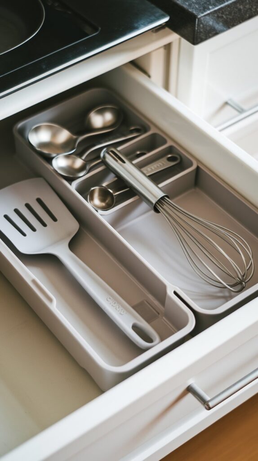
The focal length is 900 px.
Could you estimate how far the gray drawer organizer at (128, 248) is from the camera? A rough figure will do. About 96 cm.
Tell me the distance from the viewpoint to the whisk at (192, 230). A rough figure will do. About 103 cm.
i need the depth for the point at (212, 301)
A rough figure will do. About 96 cm.
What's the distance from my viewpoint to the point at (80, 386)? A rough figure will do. About 92 cm.
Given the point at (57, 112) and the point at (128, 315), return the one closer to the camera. The point at (128, 315).
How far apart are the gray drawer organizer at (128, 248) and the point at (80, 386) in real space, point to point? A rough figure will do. About 15 cm.
